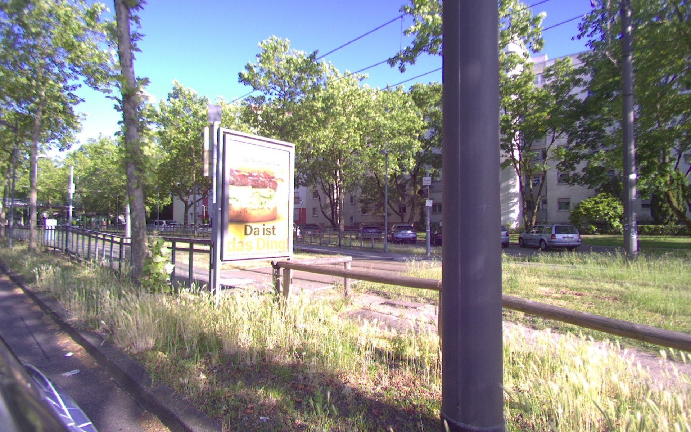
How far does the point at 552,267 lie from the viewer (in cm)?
1000

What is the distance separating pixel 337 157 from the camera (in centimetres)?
3132

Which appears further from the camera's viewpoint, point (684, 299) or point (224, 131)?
point (684, 299)

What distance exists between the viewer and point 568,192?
37.6m

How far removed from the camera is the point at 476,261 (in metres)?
12.5

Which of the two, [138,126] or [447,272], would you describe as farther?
[447,272]

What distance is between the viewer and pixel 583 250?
64.4 ft

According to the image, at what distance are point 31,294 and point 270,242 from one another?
4938mm

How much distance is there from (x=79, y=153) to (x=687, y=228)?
287 ft

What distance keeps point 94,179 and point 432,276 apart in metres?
62.1

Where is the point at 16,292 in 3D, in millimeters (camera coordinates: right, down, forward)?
(-6835, 1604, 7591)

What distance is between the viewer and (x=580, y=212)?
108ft

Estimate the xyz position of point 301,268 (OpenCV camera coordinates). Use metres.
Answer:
(-1.20, 1.62, 11.17)

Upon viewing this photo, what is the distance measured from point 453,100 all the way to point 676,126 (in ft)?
81.9

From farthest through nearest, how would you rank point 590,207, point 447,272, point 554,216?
point 554,216
point 590,207
point 447,272

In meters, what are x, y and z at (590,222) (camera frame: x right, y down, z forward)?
(22.87, 0.71, 32.76)

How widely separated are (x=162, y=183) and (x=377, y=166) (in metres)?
28.8

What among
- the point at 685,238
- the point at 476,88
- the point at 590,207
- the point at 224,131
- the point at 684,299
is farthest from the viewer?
the point at 590,207

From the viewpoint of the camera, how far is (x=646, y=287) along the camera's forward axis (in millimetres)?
6193

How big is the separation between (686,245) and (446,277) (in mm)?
20418

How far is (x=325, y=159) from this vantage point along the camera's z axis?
30045mm

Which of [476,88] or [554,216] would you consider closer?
[476,88]

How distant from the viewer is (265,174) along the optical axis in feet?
19.4
